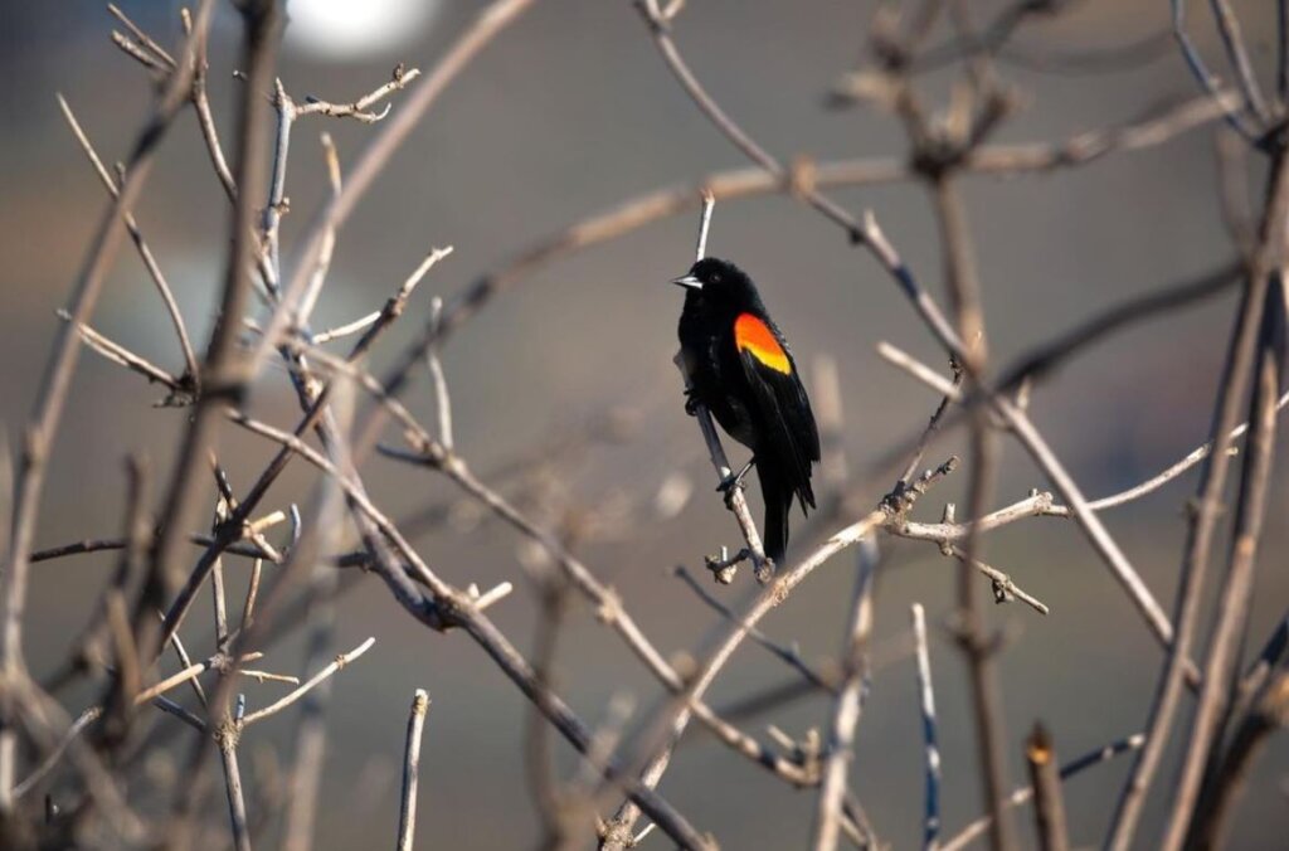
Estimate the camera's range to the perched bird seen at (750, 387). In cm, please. 143cm
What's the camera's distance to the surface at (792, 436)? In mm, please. 1415mm
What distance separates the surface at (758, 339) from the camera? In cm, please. 145cm
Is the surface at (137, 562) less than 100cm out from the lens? Yes
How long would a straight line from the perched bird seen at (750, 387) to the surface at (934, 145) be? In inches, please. 29in
